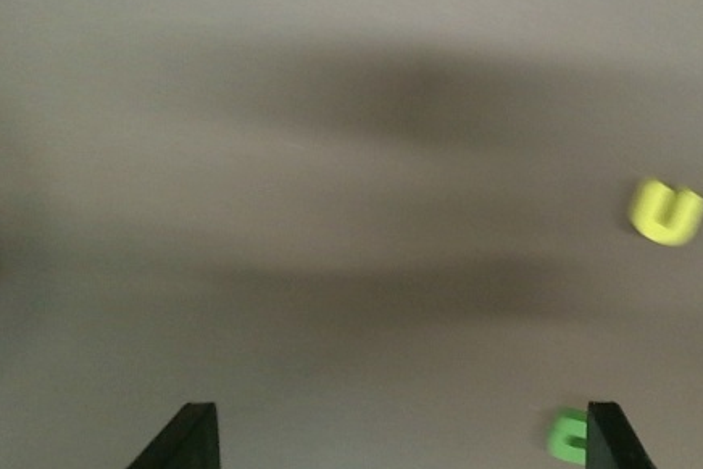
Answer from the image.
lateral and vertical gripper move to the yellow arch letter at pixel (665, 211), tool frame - 103 mm to the right, 40 mm up
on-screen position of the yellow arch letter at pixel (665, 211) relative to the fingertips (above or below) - above
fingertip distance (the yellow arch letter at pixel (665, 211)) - 149 mm
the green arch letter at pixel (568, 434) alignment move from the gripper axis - 68 mm to the right, 67 mm down
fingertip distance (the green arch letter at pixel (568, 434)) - 153 mm
